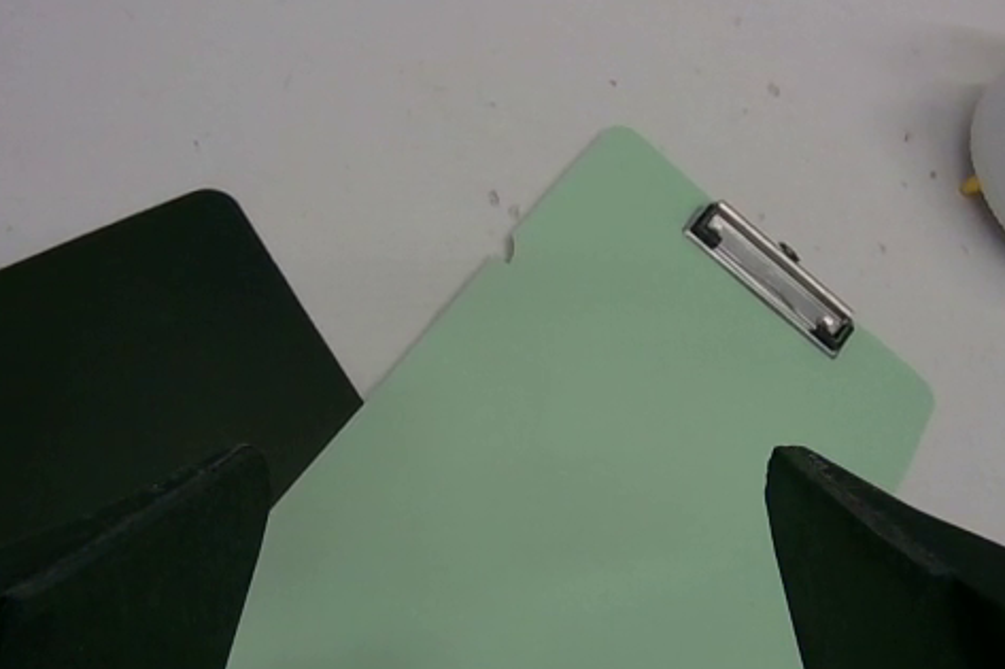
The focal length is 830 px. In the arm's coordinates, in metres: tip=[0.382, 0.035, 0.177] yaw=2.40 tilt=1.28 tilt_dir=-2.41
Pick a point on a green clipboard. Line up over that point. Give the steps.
Green clipboard: at (530, 532)
Spot straight below the gripper: (382, 585)
Offset right in the image ~ 0.057 m
Offset up in the image ~ 0.024 m
Image right, in the arm's axes = (cos(yaw), sin(yaw)) = (cos(2.40), sin(2.40)) = (-0.737, 0.675)
Image up, in the arm's axes = (-sin(yaw), cos(yaw)) = (-0.675, -0.737)
Move = offset right * image right + offset up * image up = 0.057 * (-0.737, 0.675) + 0.024 * (-0.675, -0.737) = (-0.058, 0.021) m
New position = tip + move = (0.382, 0.035) + (-0.058, 0.021) = (0.324, 0.056) m
Length of the move = sqrt((-0.058)**2 + 0.021**2) = 0.062 m
Lined up already (within 0.02 m)? 0.062 >= 0.02, so no
